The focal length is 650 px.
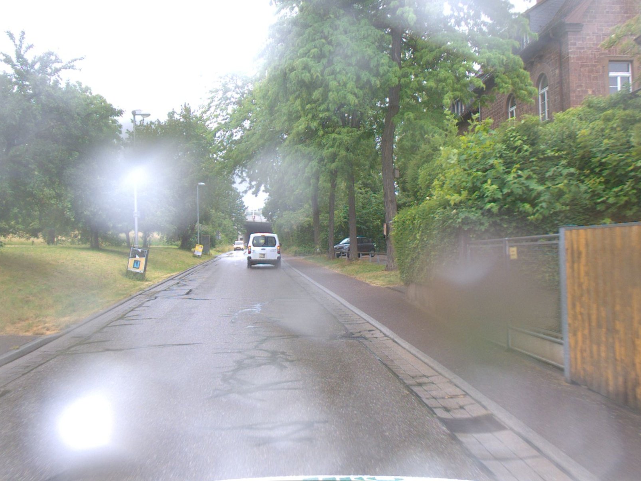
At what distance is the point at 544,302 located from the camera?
413 inches

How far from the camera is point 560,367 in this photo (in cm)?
739

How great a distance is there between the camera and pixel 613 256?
233 inches

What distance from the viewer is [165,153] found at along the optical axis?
6212cm

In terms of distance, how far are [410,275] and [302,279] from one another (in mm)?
10859

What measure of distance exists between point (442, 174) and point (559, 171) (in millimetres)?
2103

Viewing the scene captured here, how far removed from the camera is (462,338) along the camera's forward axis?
381 inches

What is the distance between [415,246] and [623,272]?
7597 mm

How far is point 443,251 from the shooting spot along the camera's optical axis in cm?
1115

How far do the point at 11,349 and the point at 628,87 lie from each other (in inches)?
456

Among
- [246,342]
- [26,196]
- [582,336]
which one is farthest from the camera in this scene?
[26,196]

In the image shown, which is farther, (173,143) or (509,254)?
(173,143)

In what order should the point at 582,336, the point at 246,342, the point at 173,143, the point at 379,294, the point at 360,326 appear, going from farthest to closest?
1. the point at 173,143
2. the point at 379,294
3. the point at 360,326
4. the point at 246,342
5. the point at 582,336

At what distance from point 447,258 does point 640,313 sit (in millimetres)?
5448

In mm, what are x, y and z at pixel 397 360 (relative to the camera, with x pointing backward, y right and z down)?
(-8417, 998, 1484)

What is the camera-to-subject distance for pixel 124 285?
21978 mm

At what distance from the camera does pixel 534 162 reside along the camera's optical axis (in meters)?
10.9

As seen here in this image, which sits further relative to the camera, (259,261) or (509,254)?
(259,261)

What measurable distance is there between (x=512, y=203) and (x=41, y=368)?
7.27 metres

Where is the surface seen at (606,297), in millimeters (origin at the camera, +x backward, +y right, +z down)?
(-6046, 2672, 506)

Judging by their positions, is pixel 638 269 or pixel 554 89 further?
pixel 554 89

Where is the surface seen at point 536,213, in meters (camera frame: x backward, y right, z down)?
(-10.34, 3.44, -0.42)

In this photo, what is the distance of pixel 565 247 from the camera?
6948mm
